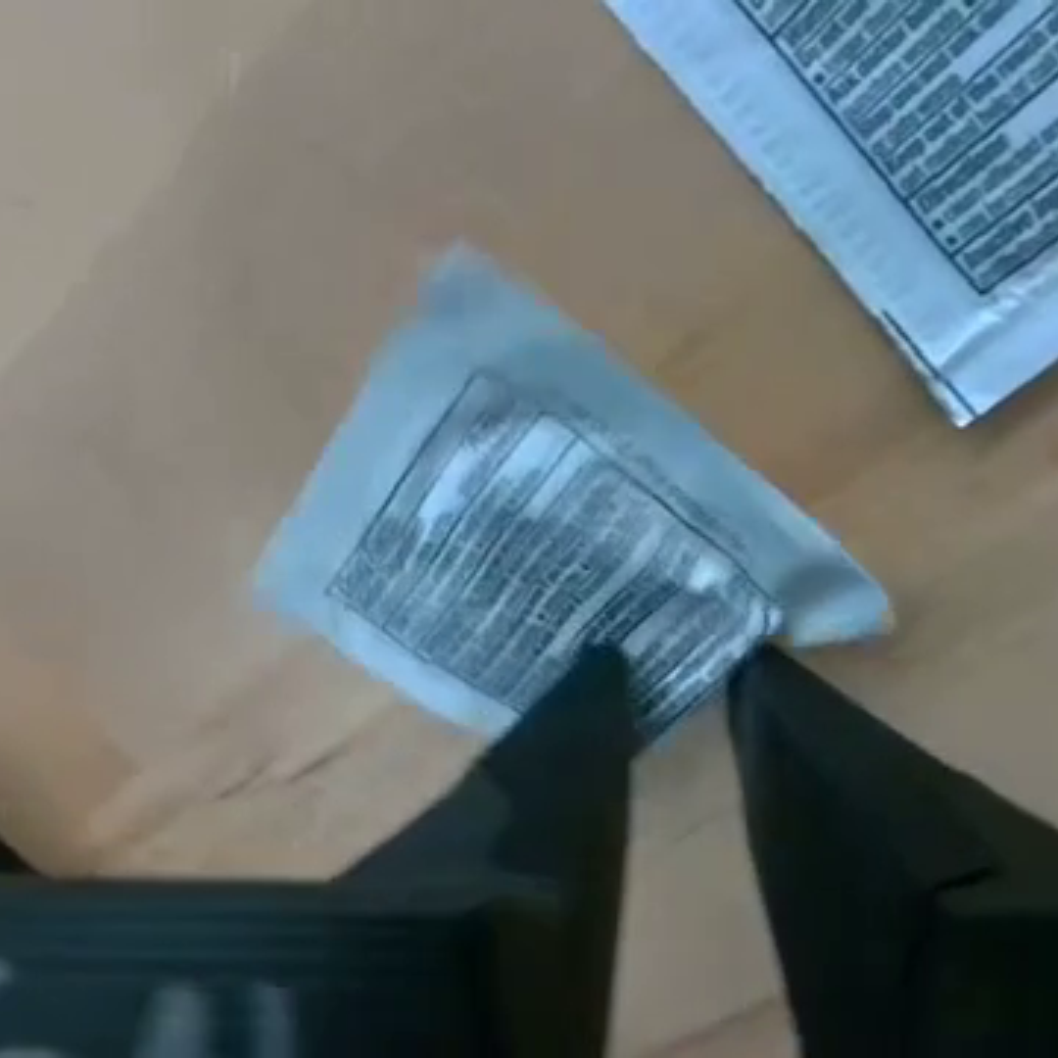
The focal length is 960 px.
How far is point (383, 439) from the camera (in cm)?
9.1
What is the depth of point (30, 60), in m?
0.081
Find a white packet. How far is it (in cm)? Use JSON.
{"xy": [530, 518], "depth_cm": 9.1}
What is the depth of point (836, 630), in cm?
9.0
